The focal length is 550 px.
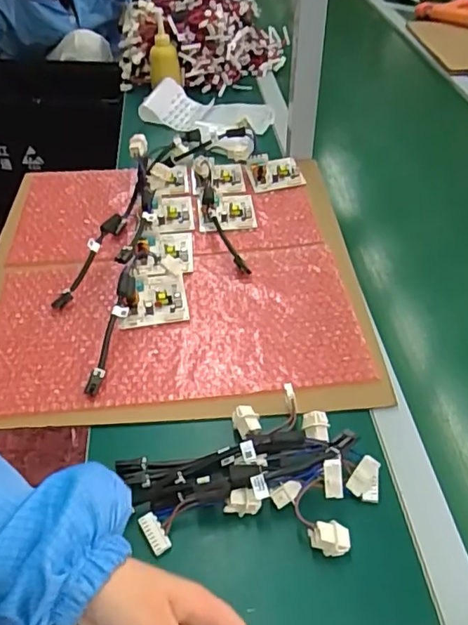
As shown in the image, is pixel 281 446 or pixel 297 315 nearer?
pixel 281 446

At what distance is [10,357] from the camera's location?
633 millimetres

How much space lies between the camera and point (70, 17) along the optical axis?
1647mm

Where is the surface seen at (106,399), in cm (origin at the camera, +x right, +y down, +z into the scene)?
(-13.7, 9.4, 59.0)

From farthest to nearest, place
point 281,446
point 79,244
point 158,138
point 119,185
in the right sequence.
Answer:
point 158,138 → point 119,185 → point 79,244 → point 281,446

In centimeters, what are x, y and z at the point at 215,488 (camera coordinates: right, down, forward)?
(-1.7, 15.6, 48.7)

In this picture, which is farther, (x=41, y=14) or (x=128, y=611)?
(x=41, y=14)

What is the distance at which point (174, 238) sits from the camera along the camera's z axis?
0.80m

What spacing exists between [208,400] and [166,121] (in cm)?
72.2

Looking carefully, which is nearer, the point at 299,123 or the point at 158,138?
the point at 158,138

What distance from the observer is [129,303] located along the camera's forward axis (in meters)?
0.66

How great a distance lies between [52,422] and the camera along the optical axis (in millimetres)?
573

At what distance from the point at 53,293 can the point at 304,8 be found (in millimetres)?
721

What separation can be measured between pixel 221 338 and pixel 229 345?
1.5 centimetres

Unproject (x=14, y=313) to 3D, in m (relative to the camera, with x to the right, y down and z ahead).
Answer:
(-0.272, 0.002, 0.680)

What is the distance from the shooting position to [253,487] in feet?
1.58

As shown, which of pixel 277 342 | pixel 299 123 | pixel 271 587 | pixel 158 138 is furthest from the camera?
pixel 299 123

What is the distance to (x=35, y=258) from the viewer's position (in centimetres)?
76.3

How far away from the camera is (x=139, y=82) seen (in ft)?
4.01

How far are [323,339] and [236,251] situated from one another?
0.658 ft

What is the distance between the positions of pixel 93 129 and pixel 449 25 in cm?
119.5

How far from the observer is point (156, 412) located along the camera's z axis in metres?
0.58

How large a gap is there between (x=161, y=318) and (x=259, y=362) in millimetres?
138
